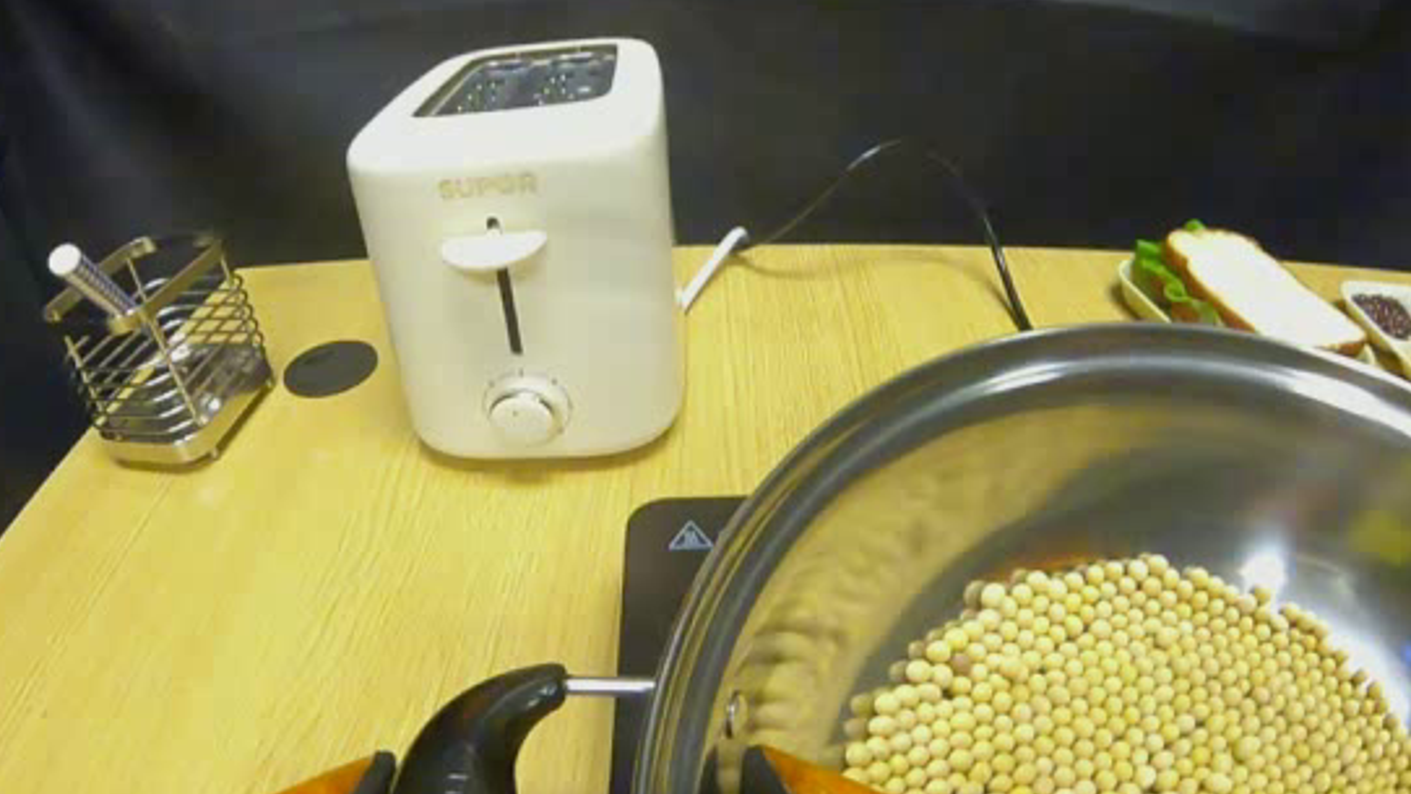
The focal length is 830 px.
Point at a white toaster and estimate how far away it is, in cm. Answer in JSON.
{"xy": [514, 154], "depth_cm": 26.4}
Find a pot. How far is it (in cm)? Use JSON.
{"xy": [1219, 449], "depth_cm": 19.5}
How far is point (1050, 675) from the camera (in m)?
0.182
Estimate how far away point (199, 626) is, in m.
0.280
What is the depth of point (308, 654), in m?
0.268
